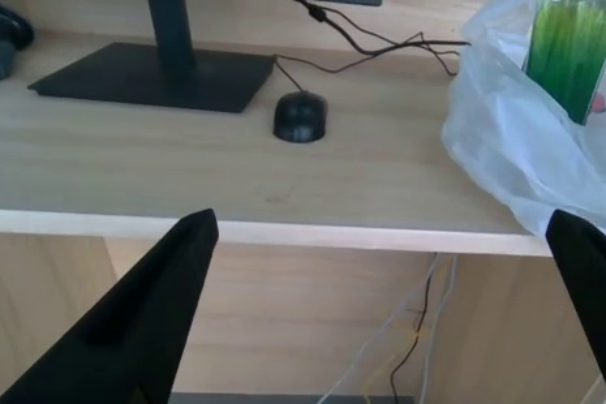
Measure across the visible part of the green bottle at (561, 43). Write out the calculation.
Real size ≈ 5.8 cm
Edge pixels: (530, 31), (604, 60)
Size in the image = √((604 - 530)² + (60 - 31)²) = 79 px
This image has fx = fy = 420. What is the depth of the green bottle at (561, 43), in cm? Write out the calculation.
Distance = focal length · real size / size in the image = 420 · 5.8 / 79 = 30.8 cm
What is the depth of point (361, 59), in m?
0.65
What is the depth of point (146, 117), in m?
0.42
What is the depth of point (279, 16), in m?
0.64
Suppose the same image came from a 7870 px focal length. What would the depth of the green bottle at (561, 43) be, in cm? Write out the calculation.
Distance = focal length · real size / size in the image = 7870 · 5.8 / 79 = 577.8 cm
